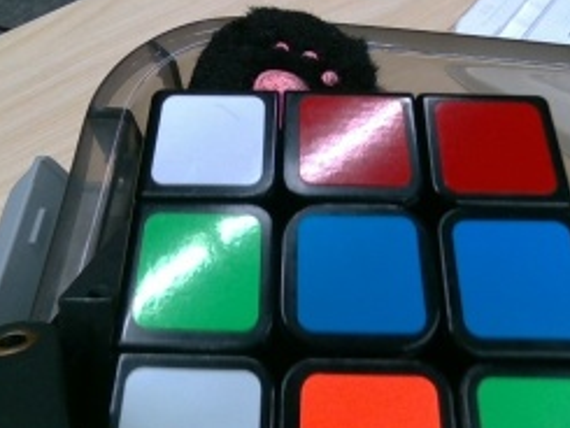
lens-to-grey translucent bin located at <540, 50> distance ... 0.137 m
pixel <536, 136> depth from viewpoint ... 0.083 m
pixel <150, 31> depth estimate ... 0.306 m
